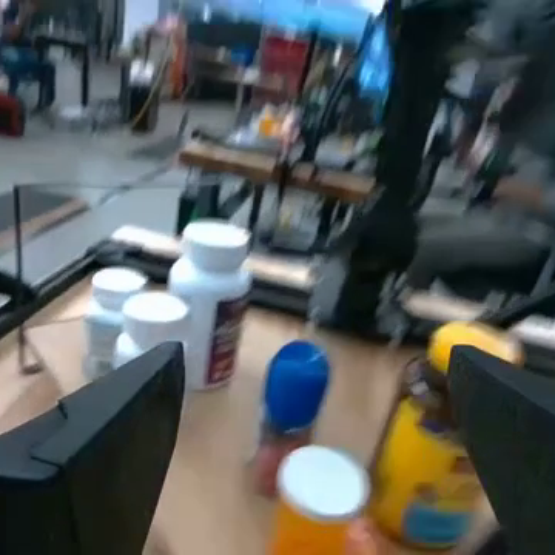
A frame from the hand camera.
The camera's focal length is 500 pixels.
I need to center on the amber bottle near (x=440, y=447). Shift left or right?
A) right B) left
A)
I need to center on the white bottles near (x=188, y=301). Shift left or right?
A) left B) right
A)
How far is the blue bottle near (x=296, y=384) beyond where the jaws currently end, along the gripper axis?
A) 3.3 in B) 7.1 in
B)
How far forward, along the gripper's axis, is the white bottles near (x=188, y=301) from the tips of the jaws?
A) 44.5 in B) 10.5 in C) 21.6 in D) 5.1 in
B)
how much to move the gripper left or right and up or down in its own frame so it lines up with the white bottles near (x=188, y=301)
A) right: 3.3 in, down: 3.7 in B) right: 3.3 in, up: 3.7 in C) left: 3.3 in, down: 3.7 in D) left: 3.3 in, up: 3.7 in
C)
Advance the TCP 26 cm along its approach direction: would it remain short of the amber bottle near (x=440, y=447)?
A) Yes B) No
B)
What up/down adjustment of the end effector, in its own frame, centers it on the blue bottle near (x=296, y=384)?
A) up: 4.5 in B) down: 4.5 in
B)
